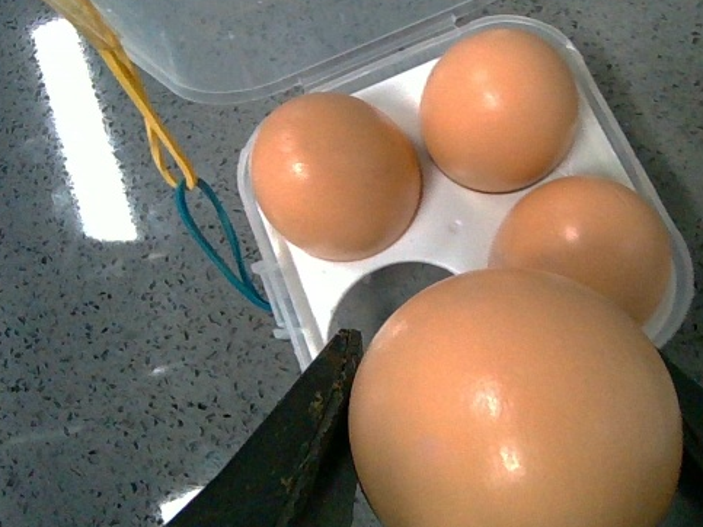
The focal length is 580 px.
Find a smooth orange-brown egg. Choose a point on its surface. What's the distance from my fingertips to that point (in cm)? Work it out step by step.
Where the fingertips would meet: pixel (472, 348), depth ~ 10.0 cm
Smooth orange-brown egg: pixel (334, 166), depth ~ 13.3 cm
Ahead = object depth - fingertip depth = 13.3 - 10.0 = 3.3 cm
Right of the fingertips ~ -2.9 cm
Down from the fingertips ~ -3.4 cm
Straight-line distance = sqrt(ahead**2 + right**2 + down**2) = sqrt(3.3**2 + (-2.9)**2 + (-3.4)**2) = 5.6 cm
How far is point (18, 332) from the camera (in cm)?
19.5
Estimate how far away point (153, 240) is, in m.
0.199
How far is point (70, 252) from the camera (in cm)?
20.1
